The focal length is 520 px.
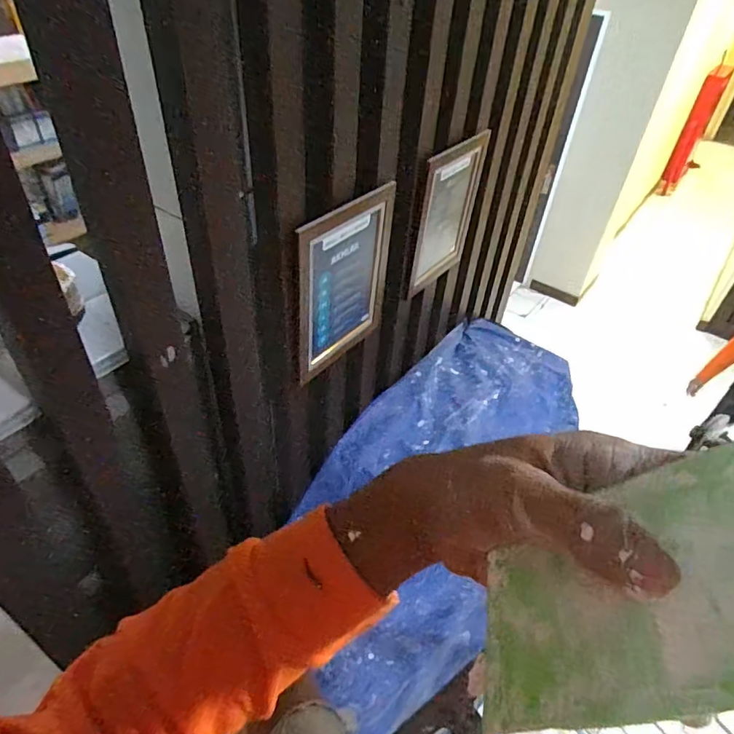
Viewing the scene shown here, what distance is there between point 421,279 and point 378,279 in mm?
334

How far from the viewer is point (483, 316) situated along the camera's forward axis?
2.90 metres

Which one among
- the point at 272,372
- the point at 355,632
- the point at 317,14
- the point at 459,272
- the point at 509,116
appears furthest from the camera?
the point at 459,272

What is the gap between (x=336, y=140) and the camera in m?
1.32

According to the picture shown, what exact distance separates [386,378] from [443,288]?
47.0cm

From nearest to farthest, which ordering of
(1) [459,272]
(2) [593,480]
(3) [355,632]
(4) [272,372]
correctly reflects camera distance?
(2) [593,480] < (3) [355,632] < (4) [272,372] < (1) [459,272]

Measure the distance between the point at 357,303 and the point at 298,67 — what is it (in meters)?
0.76

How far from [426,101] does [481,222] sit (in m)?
0.84

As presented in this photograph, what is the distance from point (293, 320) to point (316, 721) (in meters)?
1.03

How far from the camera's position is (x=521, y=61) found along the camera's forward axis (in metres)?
1.94

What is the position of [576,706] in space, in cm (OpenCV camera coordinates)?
(6.8, 11.0, 16.9)

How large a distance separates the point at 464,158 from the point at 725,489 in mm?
1904

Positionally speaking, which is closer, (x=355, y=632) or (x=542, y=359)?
(x=355, y=632)

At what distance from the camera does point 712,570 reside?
17.0 cm

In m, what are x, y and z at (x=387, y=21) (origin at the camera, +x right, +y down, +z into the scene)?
(0.051, -0.850, 1.281)

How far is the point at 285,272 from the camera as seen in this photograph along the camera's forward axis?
135.2 centimetres

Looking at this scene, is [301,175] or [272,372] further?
[272,372]

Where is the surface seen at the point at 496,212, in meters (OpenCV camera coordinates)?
(0.595, -0.713, 2.397)

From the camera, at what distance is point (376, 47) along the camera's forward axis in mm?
1300

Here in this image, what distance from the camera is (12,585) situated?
848 millimetres

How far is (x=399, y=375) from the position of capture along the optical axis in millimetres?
2331

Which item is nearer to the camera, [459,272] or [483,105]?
[483,105]

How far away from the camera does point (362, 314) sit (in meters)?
1.81
